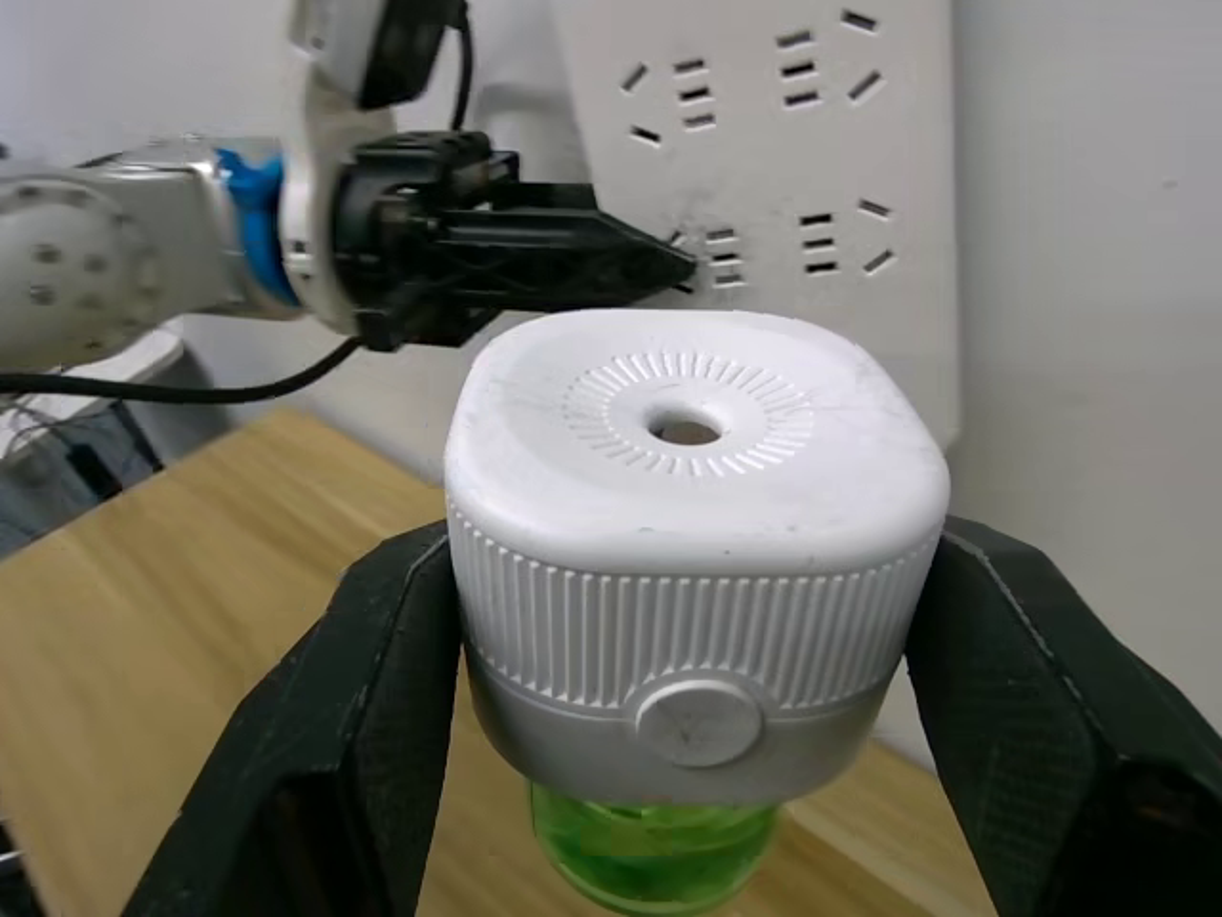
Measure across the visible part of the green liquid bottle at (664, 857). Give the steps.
Actual size ≈ 3.2 cm
Endpoints: (543, 845), (757, 867)
Size in the image = √((757 - 543)² + (867 - 845)²) = 215 px
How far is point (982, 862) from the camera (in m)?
0.07
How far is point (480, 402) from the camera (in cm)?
8.9
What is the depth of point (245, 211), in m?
0.23
